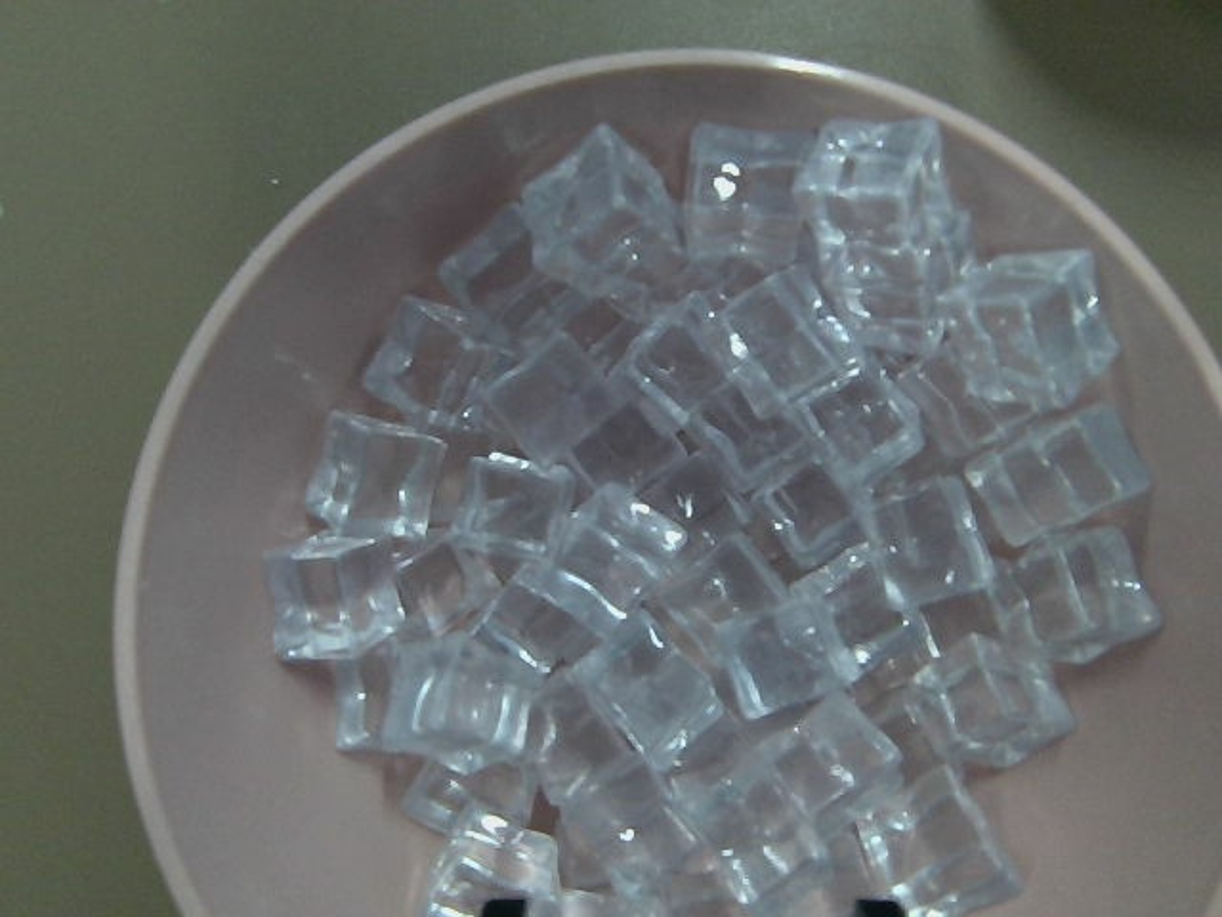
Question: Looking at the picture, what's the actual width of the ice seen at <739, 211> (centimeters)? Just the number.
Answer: 2.1

